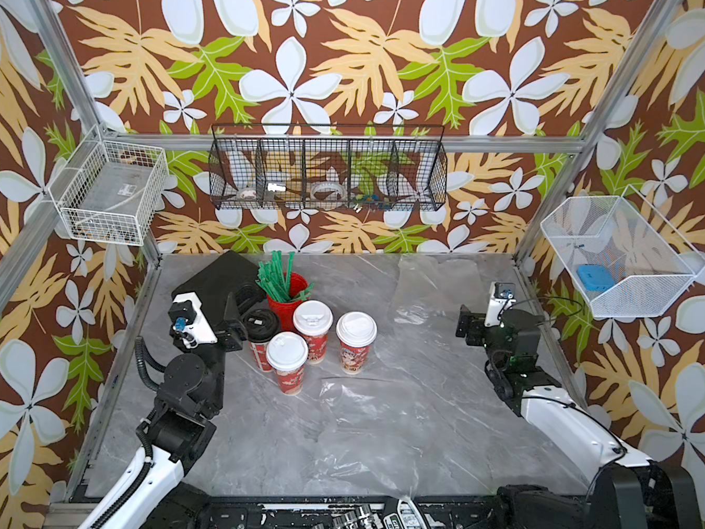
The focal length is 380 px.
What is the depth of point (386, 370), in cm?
98.2
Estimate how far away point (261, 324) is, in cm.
84.9
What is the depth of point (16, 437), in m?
0.693
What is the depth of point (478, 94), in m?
0.872
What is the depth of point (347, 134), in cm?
94.2
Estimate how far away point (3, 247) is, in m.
0.661
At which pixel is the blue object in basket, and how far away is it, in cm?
(594, 277), 81.8 cm
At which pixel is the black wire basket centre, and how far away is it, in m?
(356, 165), 0.974 m
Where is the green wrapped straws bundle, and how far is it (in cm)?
(277, 282), 97.0 cm
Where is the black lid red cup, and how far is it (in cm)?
(258, 325), 84.9 cm
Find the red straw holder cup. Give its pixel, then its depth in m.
(297, 282), 0.981 m
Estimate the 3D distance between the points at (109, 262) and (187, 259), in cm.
25.5
